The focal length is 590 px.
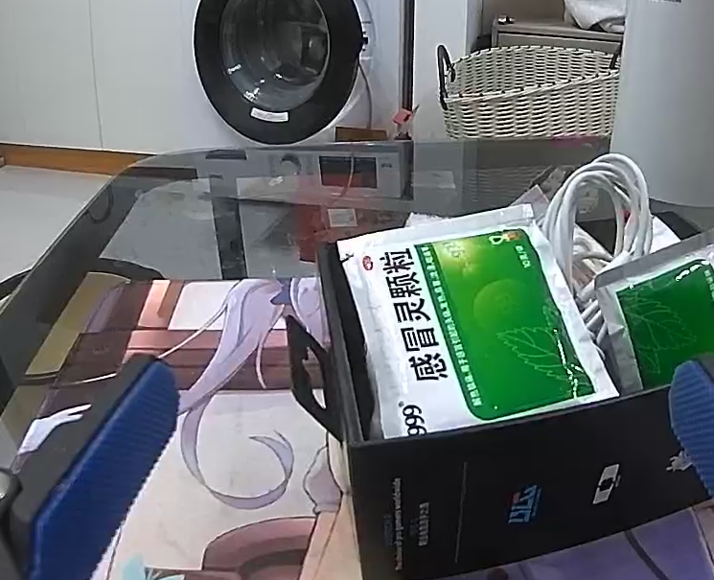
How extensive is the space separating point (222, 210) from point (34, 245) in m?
1.233

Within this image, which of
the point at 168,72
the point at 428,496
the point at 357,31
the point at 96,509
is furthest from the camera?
the point at 168,72

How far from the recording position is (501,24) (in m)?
1.398

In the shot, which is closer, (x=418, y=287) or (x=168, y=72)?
(x=418, y=287)

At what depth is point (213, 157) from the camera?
61.5 cm

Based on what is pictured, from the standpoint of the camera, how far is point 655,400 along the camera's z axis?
0.512 ft

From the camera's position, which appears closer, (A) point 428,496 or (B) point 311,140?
(A) point 428,496

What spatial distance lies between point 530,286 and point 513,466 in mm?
60

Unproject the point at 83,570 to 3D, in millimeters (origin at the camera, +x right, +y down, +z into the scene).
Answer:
(-39, 41, 70)

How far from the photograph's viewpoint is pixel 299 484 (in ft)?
0.747

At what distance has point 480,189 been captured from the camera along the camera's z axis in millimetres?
521

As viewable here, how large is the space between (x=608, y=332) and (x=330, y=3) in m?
1.217

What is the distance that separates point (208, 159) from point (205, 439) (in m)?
0.423

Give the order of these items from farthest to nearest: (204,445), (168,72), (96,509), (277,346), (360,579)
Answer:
(168,72)
(277,346)
(204,445)
(360,579)
(96,509)

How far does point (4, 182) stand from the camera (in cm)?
184.9

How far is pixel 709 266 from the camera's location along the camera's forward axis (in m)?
0.183

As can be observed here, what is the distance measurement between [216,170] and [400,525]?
484 mm

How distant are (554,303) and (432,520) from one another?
79mm

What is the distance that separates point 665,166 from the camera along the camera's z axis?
0.454 meters

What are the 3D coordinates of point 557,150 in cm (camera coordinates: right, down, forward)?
(22.0, -15.0, 60.9)

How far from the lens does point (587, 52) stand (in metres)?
1.279

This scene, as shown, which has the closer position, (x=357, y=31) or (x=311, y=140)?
(x=357, y=31)

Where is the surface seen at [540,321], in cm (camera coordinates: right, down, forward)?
(5.7, 1.1, 17.9)
